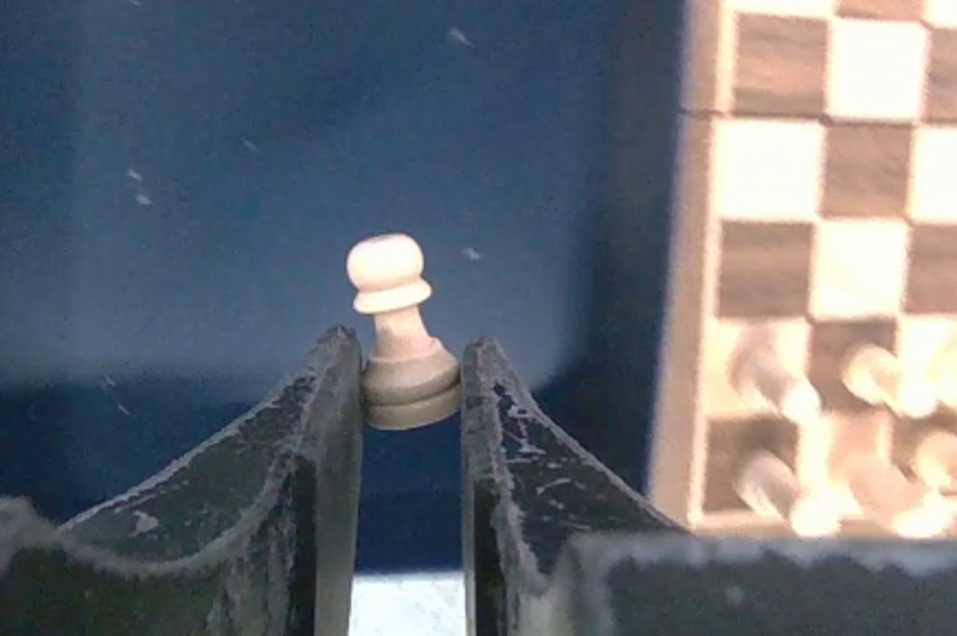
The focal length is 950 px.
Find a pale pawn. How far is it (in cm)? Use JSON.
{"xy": [409, 378], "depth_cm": 13.1}
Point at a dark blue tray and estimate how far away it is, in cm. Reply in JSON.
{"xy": [145, 141], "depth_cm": 26.2}
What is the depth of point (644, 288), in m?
0.25
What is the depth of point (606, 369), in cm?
27.8
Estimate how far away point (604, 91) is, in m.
0.28
